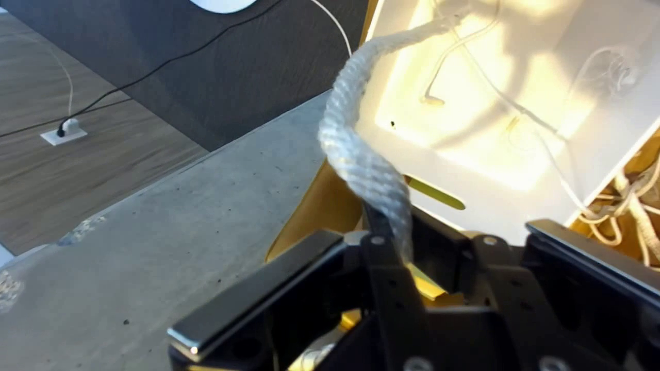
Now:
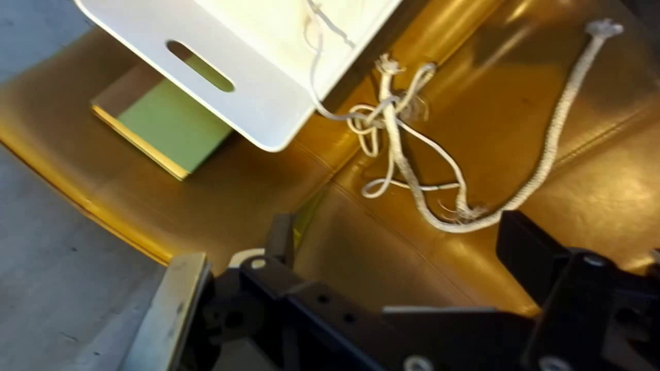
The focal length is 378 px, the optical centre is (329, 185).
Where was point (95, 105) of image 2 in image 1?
hidden
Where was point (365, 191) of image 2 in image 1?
hidden
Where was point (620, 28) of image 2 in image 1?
out of view
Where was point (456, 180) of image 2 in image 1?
out of view
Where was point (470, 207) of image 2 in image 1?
out of view
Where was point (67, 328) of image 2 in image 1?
out of view
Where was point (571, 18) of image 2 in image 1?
out of view
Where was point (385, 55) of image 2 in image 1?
hidden
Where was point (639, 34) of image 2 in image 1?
out of view
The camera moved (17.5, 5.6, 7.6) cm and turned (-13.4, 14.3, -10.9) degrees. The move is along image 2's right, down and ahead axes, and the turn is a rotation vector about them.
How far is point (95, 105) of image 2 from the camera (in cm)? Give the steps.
Match in image 1: hidden, so can't triangulate
Depth ≈ 45.2 cm
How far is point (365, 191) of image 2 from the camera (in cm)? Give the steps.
Match in image 1: hidden, so can't triangulate
Depth ≈ 60.3 cm
